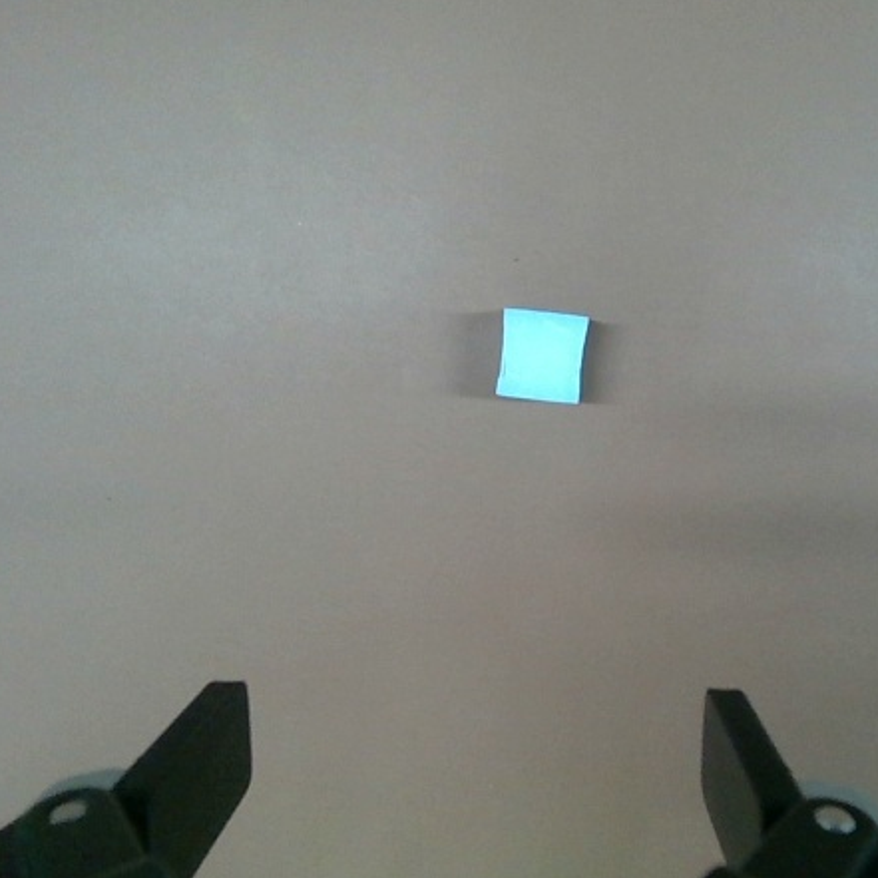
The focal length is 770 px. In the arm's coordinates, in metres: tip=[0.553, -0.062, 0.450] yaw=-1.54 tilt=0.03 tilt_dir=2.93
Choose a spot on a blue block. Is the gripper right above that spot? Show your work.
Blue block: pixel (544, 343)
Where the gripper would land: (517, 452)
Error right in the picture ~ 0.022 m
Error up in the picture ~ 0.084 m
Picture right, in the arm's axes = (cos(yaw), sin(yaw)) = (cos(-1.54), sin(-1.54)) = (0.031, -1.000)
Picture up, in the arm's axes = (-sin(yaw), cos(yaw)) = (1.000, 0.031)
Move = error right * picture right + error up * picture up = 0.022 * (0.031, -1.000) + 0.084 * (1.000, 0.031) = (0.085, -0.019) m
Goal = tip + move = (0.553, -0.062) + (0.085, -0.019) = (0.638, -0.081) m
Length of the move = sqrt(0.085**2 + (-0.019)**2) = 0.087 m
Lined up (within 0.02 m)? 0.087 >= 0.02, so no
